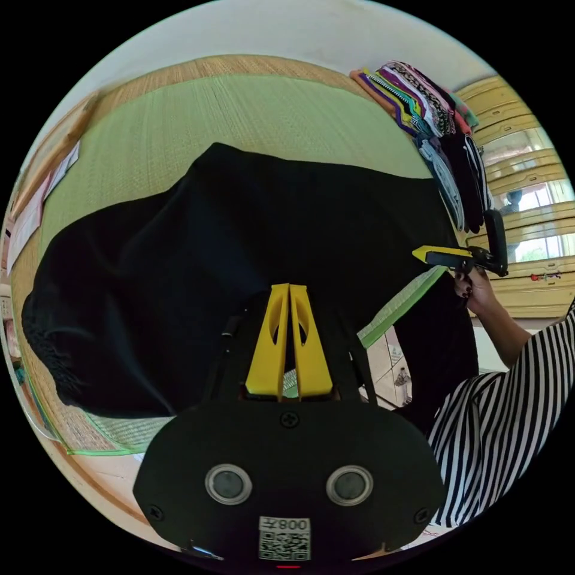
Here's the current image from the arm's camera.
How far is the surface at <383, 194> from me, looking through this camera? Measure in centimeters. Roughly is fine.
32 cm
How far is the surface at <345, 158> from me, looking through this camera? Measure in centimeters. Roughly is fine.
30 cm
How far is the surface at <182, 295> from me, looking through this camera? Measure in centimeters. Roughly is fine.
19 cm
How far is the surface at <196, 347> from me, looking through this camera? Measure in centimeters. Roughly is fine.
18 cm
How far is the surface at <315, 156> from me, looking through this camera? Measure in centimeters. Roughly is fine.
27 cm
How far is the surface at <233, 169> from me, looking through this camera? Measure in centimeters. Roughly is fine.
21 cm
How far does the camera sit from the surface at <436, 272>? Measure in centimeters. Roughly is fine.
38 cm
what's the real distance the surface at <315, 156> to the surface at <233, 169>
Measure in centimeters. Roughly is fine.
17 cm
